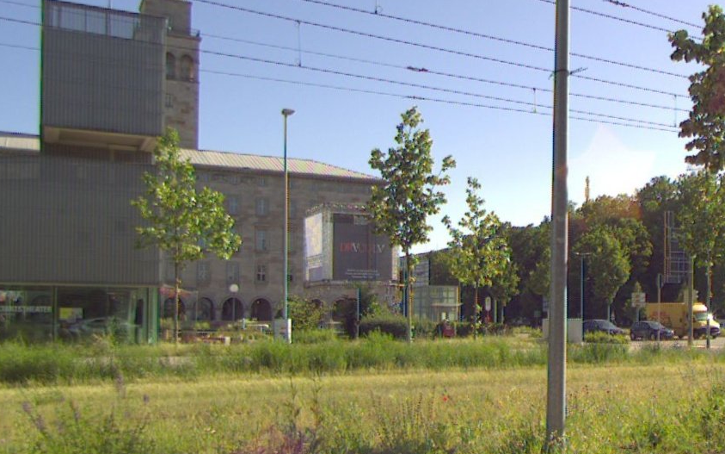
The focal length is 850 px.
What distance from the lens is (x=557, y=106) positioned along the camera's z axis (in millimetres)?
7734

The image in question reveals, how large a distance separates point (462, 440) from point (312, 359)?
9542 mm

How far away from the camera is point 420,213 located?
805 inches

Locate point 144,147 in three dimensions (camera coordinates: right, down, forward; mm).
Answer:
(-9671, -3346, 40432)

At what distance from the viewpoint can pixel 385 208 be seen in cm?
2007

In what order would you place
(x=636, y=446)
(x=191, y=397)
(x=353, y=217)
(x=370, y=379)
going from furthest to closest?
(x=353, y=217) > (x=370, y=379) > (x=191, y=397) > (x=636, y=446)

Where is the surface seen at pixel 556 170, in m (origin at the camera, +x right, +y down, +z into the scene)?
(1.78, -0.50, 7.68)

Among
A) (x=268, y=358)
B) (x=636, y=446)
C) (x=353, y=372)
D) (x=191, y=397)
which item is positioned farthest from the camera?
(x=268, y=358)

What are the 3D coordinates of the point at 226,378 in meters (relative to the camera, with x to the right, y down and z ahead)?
(-2.20, 2.41, 14.28)

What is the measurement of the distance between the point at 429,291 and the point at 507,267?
26.2 feet

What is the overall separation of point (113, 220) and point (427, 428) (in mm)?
30414

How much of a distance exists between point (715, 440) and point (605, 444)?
127cm

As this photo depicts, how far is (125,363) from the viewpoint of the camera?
1575cm

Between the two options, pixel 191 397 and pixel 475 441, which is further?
pixel 191 397

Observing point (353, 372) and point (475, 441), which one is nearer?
point (475, 441)

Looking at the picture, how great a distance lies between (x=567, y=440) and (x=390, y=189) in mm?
12360

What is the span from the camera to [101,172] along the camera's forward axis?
3640cm

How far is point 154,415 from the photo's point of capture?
32.3ft

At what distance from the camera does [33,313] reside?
115 ft

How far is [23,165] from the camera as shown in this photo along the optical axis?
1397 inches

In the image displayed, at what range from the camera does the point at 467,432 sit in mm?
8139

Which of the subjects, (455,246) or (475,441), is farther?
(455,246)

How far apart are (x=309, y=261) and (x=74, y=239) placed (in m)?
24.3
